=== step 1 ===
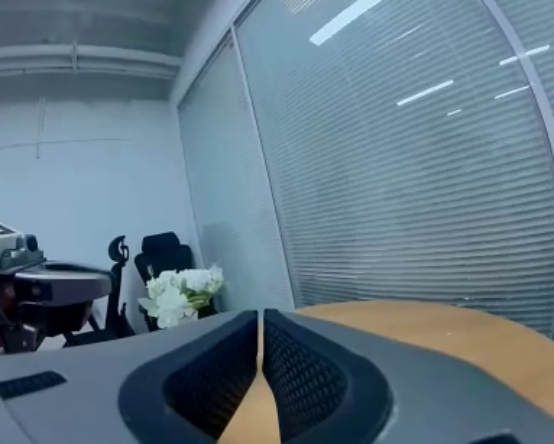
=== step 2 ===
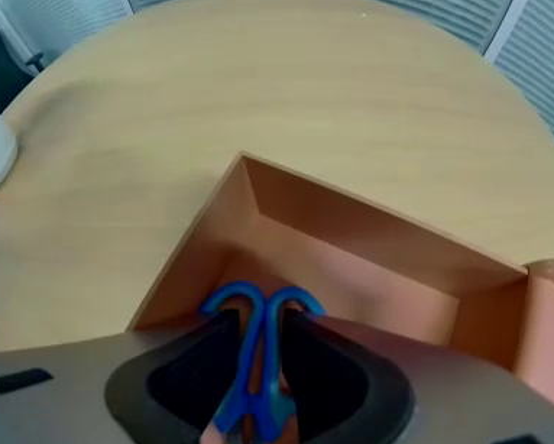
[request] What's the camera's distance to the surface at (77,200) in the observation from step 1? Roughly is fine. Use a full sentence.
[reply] Measured from the camera, the surface at (77,200) in the observation from step 1 is 146 cm away.
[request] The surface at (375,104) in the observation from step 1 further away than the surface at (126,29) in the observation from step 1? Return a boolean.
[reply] False
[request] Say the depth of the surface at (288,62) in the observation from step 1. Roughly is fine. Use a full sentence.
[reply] Looking through the camera, the surface at (288,62) in the observation from step 1 is about 89 cm away.
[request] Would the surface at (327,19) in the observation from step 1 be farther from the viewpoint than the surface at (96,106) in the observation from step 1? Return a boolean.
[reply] False
